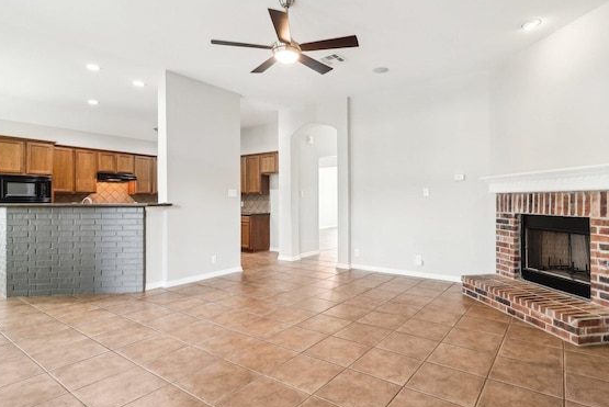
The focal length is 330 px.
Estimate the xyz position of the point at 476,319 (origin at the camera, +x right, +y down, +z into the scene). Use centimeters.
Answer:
(170, 115, 316)

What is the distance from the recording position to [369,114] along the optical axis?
17.9 feet

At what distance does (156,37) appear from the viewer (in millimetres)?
3644

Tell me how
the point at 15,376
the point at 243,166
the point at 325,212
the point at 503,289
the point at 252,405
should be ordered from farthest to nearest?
the point at 325,212, the point at 243,166, the point at 503,289, the point at 15,376, the point at 252,405

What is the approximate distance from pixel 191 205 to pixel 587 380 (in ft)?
15.2

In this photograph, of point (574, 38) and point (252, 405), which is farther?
point (574, 38)

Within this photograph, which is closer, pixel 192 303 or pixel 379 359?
pixel 379 359

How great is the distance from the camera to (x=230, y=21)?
10.7 ft

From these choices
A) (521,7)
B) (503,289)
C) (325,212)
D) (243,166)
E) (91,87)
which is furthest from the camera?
(325,212)

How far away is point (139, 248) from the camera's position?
4514 mm

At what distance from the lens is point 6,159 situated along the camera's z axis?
6161 millimetres

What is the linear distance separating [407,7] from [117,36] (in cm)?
301

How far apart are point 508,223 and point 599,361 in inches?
74.9

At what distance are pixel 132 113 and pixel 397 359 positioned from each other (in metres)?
6.83

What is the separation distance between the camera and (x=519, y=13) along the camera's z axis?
9.96 ft

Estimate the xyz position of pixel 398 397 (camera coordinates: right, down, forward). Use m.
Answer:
(0.57, 1.17, 1.95)

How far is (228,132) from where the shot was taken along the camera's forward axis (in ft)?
17.7

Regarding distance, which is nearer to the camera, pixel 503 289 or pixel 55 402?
pixel 55 402

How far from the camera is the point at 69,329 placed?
10.4 feet

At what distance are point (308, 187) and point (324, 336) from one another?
4467 mm

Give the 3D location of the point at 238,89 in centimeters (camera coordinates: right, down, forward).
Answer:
(-103, -181, 528)

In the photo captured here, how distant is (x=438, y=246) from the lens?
4748 mm

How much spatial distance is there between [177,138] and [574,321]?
487cm
